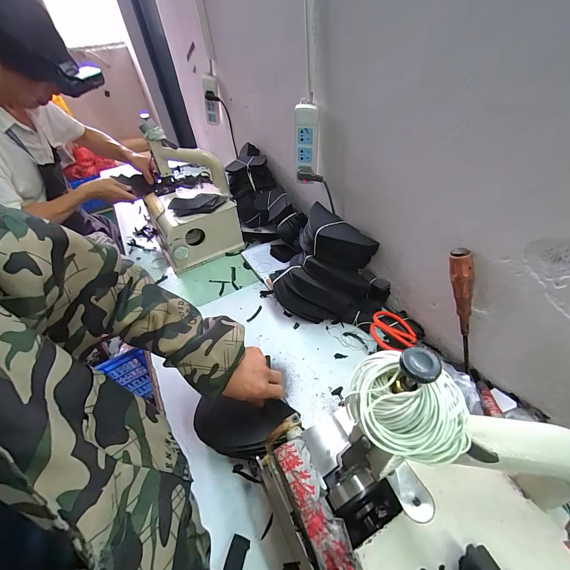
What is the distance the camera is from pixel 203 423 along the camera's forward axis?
0.49 metres

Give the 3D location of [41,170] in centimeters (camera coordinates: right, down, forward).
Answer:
(-64.2, -30.3, 72.6)

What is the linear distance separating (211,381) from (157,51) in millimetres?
2570

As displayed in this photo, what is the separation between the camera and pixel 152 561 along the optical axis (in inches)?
8.37

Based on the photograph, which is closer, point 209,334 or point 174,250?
point 209,334

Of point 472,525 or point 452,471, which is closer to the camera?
point 472,525

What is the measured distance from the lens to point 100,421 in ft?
0.76

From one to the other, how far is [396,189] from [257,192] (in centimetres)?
47.6

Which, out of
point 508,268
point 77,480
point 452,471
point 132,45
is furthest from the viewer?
point 132,45

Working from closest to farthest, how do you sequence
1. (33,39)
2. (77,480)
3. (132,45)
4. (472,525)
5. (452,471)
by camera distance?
(77,480), (472,525), (452,471), (33,39), (132,45)

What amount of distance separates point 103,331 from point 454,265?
1.651 ft

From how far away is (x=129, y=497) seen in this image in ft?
0.73

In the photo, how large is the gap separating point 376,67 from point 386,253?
346 mm

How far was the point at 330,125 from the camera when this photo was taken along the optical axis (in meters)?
0.59

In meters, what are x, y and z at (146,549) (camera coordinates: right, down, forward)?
(-0.108, 0.206, 0.214)

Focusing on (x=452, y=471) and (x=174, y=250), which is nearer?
(x=452, y=471)

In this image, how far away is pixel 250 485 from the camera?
1.416 feet

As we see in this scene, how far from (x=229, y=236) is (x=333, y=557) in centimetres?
74.9

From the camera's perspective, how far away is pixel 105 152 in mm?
928

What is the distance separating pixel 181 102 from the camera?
2102 mm

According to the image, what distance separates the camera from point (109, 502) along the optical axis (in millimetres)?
205

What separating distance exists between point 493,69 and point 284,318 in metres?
0.56

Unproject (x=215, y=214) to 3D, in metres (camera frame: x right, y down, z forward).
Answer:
(-0.201, -0.203, 0.793)
